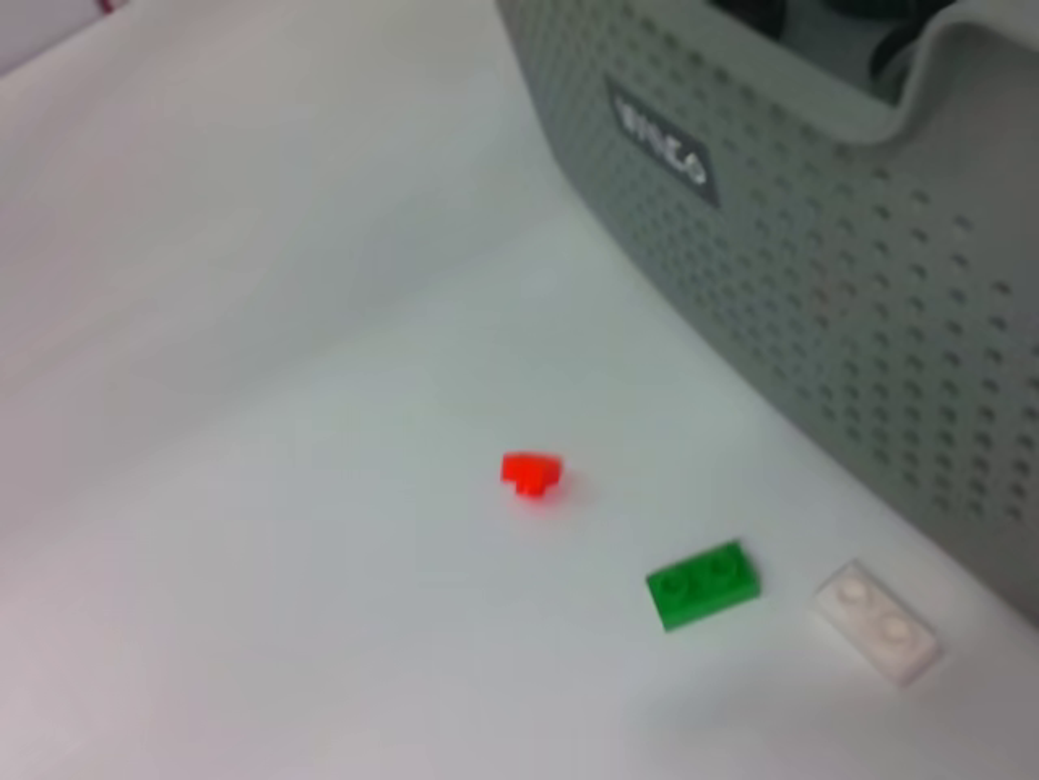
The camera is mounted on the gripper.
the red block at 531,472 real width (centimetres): 1.4
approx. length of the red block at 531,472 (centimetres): 2.0
